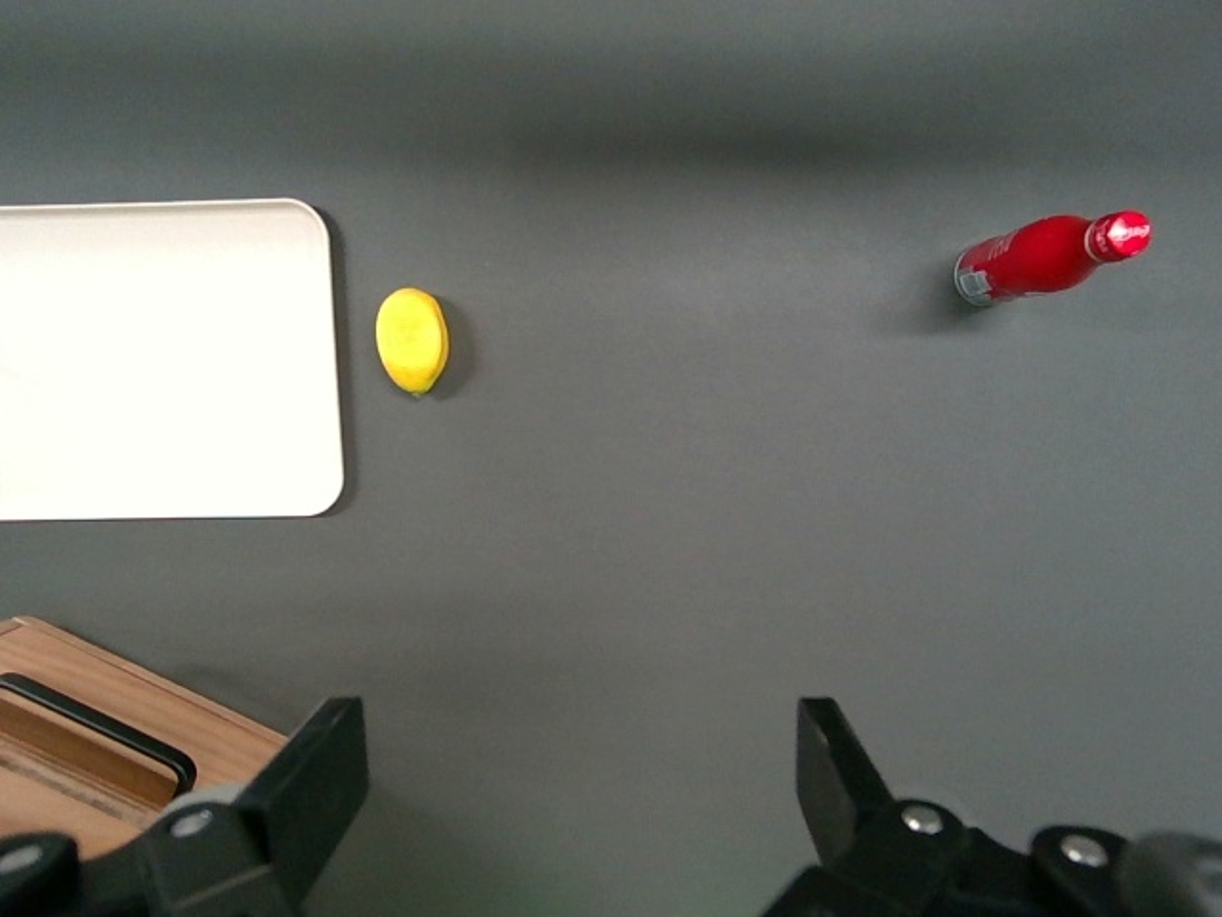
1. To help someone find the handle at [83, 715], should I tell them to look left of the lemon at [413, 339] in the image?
Yes.
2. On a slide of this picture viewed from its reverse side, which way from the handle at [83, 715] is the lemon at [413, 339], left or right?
Left.
